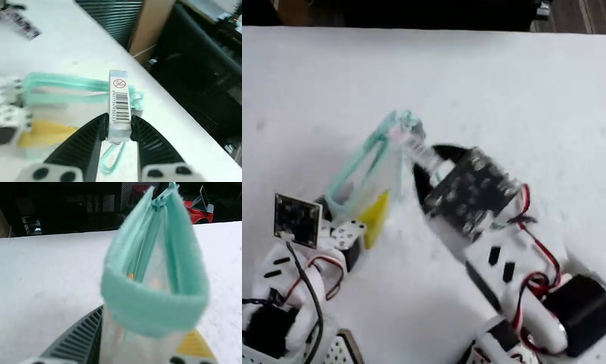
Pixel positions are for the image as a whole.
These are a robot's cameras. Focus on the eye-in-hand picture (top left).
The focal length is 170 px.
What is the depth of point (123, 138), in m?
0.137
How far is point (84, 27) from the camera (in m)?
0.626
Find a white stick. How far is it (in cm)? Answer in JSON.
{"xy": [119, 100], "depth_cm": 14.9}
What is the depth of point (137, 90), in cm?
53.3
